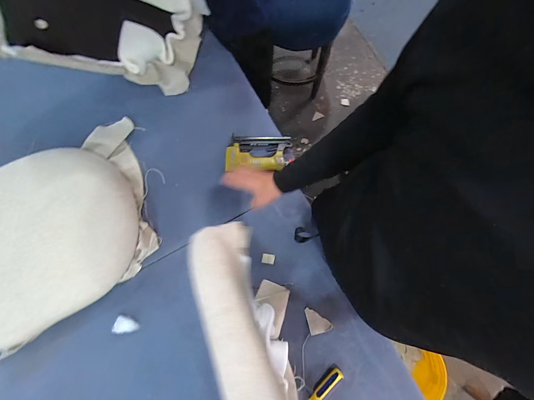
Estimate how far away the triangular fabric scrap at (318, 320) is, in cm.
68.5
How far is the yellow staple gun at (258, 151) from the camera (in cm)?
73.9
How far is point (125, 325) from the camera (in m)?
0.667
